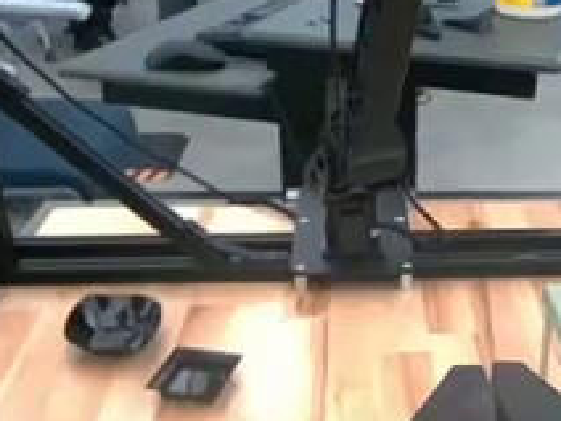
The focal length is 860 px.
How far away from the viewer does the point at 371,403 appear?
0.682 meters

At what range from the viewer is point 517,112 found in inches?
134.32

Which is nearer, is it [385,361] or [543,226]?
[385,361]

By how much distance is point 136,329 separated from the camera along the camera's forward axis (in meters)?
0.757

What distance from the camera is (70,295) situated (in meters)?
0.860

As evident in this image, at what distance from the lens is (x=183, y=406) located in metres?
0.693

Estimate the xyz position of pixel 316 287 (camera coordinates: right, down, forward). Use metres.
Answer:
(0.038, 0.076, 0.850)

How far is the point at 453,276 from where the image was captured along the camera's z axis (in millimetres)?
858

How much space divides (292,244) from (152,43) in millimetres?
601

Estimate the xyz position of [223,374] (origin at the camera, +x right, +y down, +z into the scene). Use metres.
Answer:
(-0.044, 0.136, 0.716)

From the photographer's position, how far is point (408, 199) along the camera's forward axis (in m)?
0.980

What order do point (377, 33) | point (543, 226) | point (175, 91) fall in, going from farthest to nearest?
point (175, 91) > point (543, 226) > point (377, 33)

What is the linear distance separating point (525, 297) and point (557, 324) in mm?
299

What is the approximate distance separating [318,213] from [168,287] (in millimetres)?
184

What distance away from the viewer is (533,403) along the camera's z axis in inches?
3.44

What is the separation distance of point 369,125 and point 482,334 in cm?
21.8

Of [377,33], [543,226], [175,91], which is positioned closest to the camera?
[377,33]

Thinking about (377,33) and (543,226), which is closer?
(377,33)

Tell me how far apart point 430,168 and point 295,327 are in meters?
2.230

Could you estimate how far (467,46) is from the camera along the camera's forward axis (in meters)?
1.128

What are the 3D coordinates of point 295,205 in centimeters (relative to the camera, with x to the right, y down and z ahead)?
(2.0, -0.5, 99.2)

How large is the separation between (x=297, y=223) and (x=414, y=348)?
22.3 cm

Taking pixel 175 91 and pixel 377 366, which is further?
pixel 175 91
